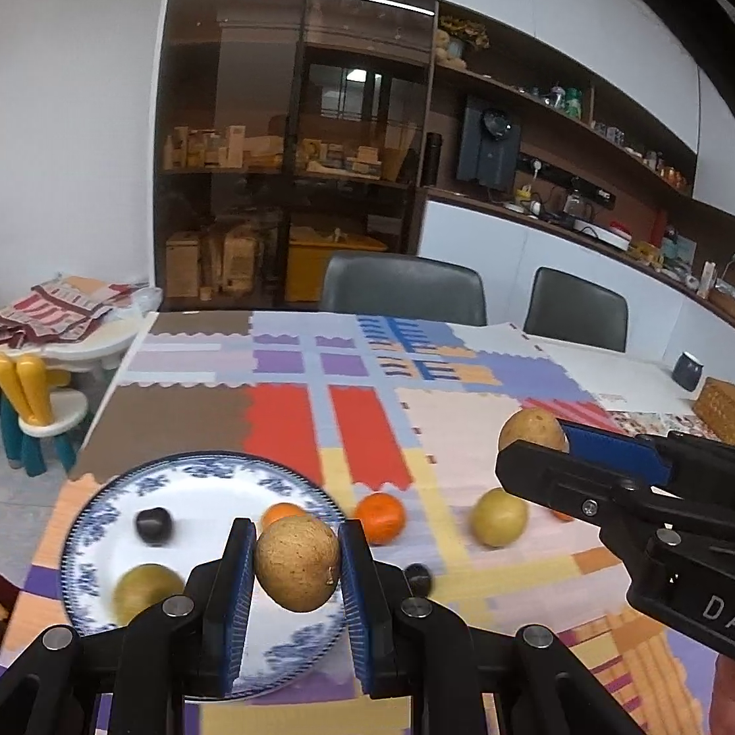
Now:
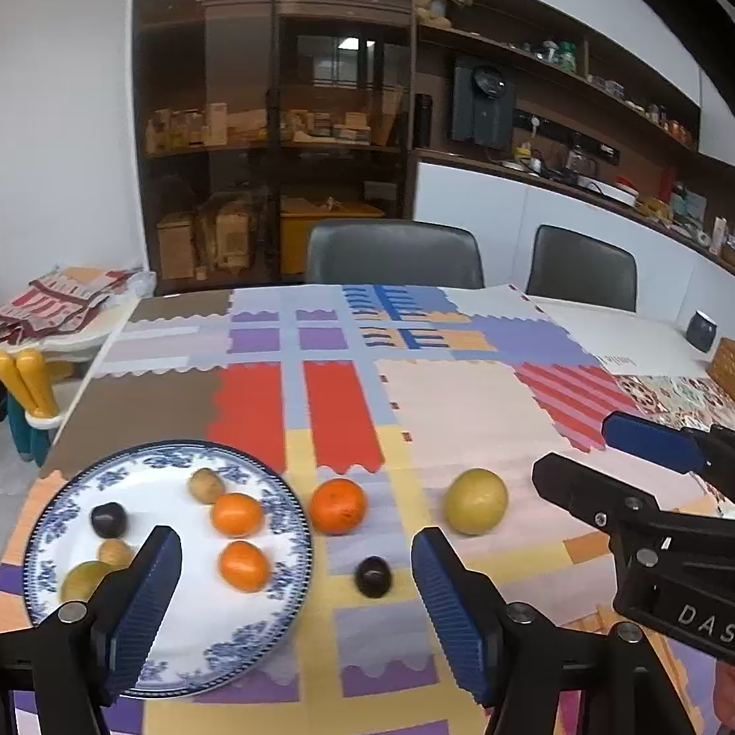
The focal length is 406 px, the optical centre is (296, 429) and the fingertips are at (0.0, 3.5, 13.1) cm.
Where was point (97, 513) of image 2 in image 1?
[143, 517]
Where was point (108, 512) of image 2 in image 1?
[154, 516]
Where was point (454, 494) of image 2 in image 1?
[479, 511]
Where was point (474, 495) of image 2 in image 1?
[497, 513]
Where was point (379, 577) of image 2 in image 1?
[425, 582]
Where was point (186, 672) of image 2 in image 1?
[248, 674]
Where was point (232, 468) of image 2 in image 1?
[275, 480]
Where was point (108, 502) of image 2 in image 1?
[154, 507]
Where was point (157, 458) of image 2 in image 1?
[198, 467]
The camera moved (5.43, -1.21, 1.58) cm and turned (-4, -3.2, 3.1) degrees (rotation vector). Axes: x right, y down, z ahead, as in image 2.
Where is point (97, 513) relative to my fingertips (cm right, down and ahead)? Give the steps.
In image 1: (143, 517)
Lens distortion: too large to triangulate
Depth by eye ≈ 26.7 cm
Right of the camera ≈ -14.5 cm
Down from the camera ≈ 6.2 cm
Offset = (right, down, depth) - fingertips = (-14.5, 6.2, 26.7) - (0.0, 3.5, 13.1) = (-14.5, 2.7, 13.6) cm
Would closing now pinch that exact spot? no
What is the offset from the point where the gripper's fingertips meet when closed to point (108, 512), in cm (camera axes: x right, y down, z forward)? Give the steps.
In image 1: (154, 516)
Lens distortion: too large to triangulate
Depth by eye ≈ 26.9 cm
Right of the camera ≈ -13.7 cm
Down from the camera ≈ 6.0 cm
Offset = (right, down, depth) - fingertips = (-13.7, 6.0, 26.9) - (0.0, 3.5, 13.1) = (-13.7, 2.5, 13.8) cm
Would closing now pinch that exact spot? no
